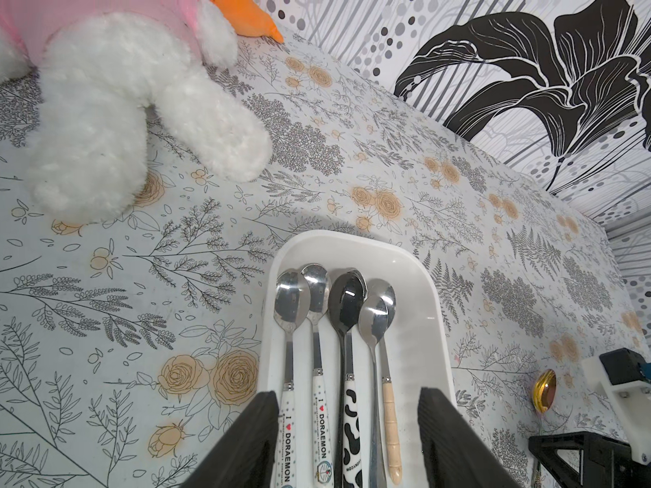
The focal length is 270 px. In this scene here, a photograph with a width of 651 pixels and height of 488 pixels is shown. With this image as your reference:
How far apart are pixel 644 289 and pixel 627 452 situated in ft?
1.91

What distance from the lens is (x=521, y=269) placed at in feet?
1.43

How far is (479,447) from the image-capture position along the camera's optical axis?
6.3 cm

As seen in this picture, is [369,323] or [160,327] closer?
[160,327]

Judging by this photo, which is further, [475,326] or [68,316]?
[475,326]

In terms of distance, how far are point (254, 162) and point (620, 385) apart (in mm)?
411

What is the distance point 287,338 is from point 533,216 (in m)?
0.54

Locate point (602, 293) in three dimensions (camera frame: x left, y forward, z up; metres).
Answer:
(-0.554, 0.508, -0.093)

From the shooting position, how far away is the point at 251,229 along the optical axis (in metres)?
0.29

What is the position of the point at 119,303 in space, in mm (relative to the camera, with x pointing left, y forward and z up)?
(157, 224, -43)

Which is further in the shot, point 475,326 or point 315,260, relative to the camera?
point 475,326

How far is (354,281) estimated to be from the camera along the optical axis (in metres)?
0.28

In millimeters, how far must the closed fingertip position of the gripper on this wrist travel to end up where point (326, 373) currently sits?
173

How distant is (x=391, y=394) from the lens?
263 mm

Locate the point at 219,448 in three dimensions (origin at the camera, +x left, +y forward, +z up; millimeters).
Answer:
(26, 69, -47)

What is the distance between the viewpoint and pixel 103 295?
22.2cm

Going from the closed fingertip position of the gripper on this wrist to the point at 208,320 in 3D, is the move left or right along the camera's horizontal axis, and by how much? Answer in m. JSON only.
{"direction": "left", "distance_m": 0.105}

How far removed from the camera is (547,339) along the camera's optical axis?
394 millimetres

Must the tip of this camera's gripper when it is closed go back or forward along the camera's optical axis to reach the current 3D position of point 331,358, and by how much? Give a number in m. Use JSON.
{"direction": "forward", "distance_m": 0.169}

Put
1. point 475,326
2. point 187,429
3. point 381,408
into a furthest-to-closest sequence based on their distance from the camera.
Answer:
1. point 475,326
2. point 381,408
3. point 187,429

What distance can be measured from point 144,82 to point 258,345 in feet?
0.75

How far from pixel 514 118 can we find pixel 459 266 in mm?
316

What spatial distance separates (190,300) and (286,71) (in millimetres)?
325

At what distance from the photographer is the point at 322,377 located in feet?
0.81

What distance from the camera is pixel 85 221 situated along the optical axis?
0.743 feet

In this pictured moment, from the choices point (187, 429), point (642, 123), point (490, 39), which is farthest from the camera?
point (642, 123)

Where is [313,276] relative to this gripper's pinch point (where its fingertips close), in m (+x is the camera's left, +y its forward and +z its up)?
(0.017, 0.168, 0.022)
